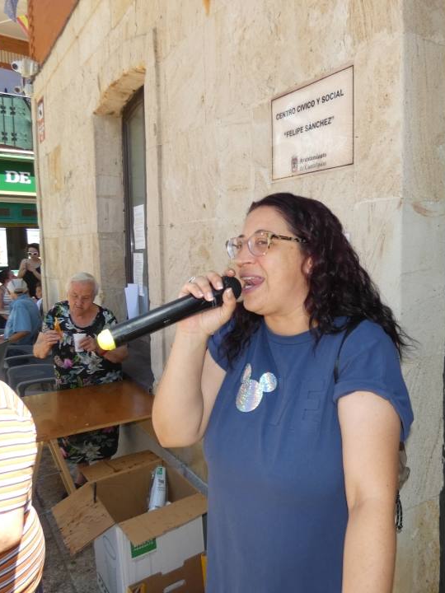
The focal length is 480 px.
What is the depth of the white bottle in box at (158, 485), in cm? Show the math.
Endpoints: (160, 465), (157, 509)
True size ~ 27.7 cm
Apparent size = sqrt((160 - 157)**2 + (509 - 465)**2) = 44 px
Depth = focal length * true size / apparent size = 480 * 27.7 / 44 = 302.2 cm
